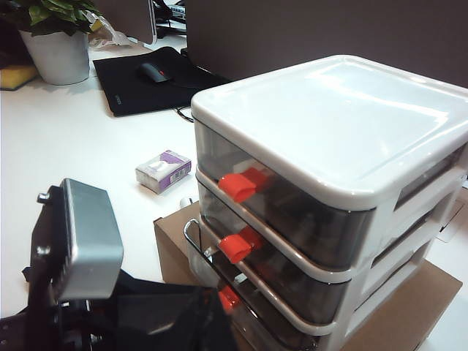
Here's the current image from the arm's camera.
Operator: How much farther forward along the gripper's pointing direction is the drawer at (x=311, y=225) than the fingertips? Use millimeters. Format: JSON
Robot: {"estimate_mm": 67}
Operator: Checking alignment with the drawer at (x=311, y=225): does the arm go left or right? Format: JSON
Robot: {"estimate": "right"}
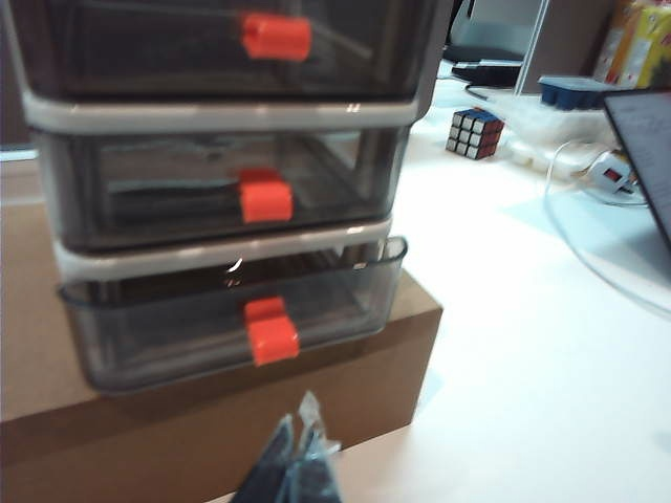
Operator: How much farther forward along the gripper's pointing direction is the red handle at (x=273, y=333) than the fingertips? Use millimeters. Format: JSON
Robot: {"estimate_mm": 80}
Operator: Checking alignment with the red handle at (x=273, y=333): does the arm go left or right? Format: JSON
Robot: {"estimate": "left"}
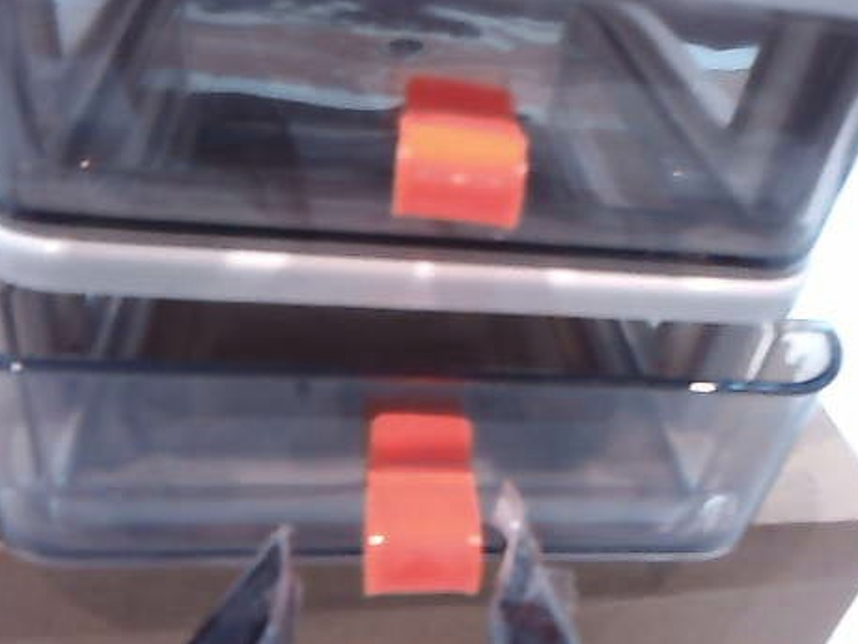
Operator: How much farther forward along the gripper's pointing direction is the red handle at (x=422, y=531) than the fingertips? Use millimeters. Format: JSON
Robot: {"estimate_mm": 21}
